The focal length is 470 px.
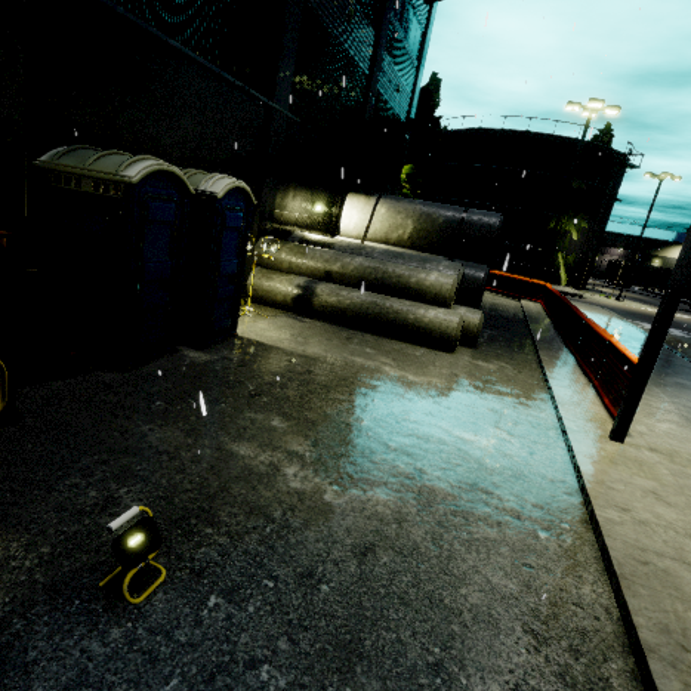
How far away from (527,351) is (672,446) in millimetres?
6050

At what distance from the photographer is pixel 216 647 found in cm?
287

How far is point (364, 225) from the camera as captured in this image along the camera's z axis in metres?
17.6

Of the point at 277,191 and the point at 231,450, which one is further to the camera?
the point at 277,191

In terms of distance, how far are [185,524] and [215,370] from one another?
384 cm

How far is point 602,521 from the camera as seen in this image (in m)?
5.04

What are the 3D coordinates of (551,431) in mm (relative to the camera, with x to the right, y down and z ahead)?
(3290, 1395, 7774)

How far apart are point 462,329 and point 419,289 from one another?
1.61 meters

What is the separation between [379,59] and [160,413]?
61.7 feet

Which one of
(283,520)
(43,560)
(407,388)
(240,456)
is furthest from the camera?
(407,388)

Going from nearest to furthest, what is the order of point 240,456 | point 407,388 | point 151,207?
1. point 240,456
2. point 151,207
3. point 407,388

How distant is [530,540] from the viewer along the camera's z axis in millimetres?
4687

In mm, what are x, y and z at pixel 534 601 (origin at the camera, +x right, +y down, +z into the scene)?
(1528, 2085, 3871)

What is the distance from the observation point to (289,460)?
524cm

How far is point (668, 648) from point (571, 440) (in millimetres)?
3898

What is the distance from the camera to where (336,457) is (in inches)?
217

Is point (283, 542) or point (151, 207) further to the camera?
point (151, 207)

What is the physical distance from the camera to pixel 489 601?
12.3 feet

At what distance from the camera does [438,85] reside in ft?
149

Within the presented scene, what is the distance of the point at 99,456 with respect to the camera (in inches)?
180

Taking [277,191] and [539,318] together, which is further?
[539,318]

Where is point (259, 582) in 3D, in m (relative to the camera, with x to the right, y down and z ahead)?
(-0.65, 1.77, 3.45)

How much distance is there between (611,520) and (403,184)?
44.0 meters
